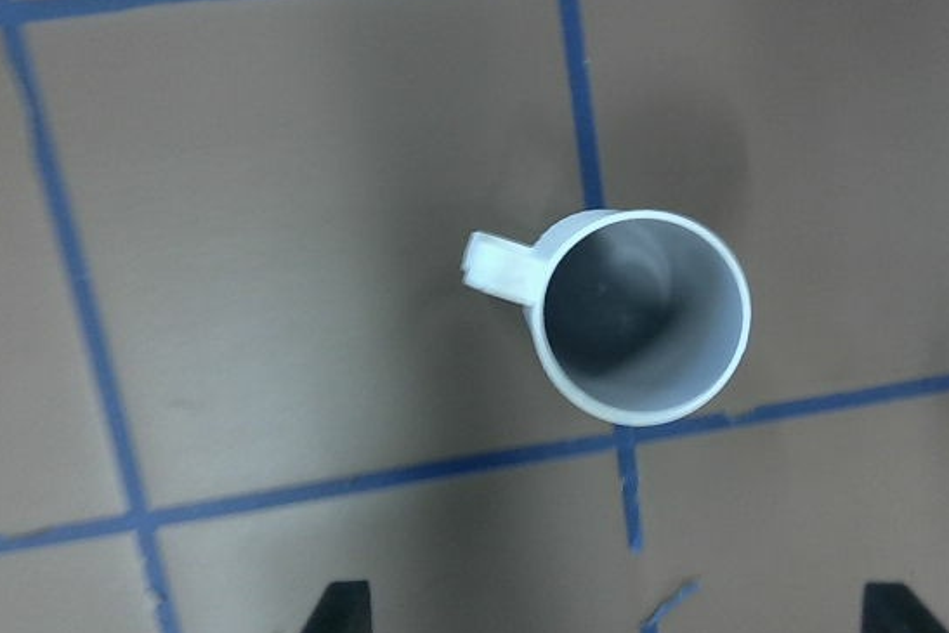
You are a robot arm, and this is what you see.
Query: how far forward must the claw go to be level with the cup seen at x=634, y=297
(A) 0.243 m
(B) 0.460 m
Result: A
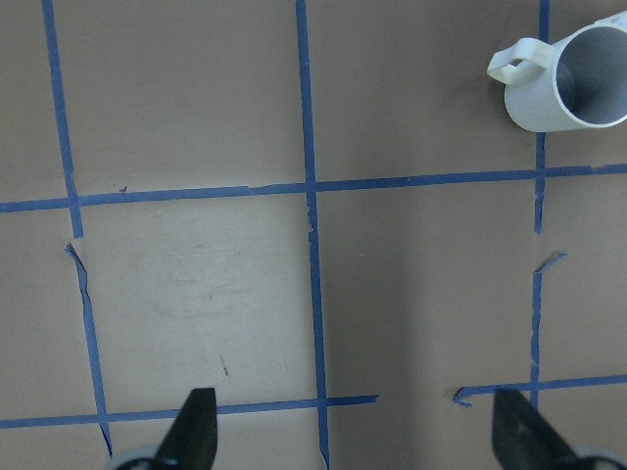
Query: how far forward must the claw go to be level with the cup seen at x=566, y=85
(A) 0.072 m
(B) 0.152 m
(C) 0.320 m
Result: C
